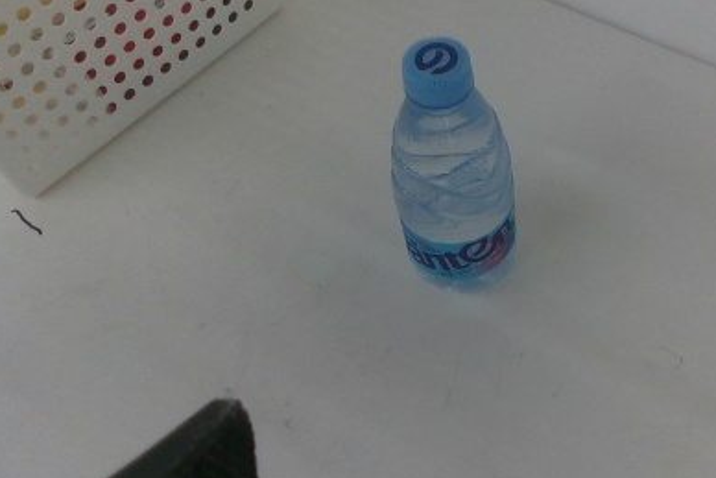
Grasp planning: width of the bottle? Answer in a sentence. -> The physical width of the bottle comes out to 6.2 centimeters.
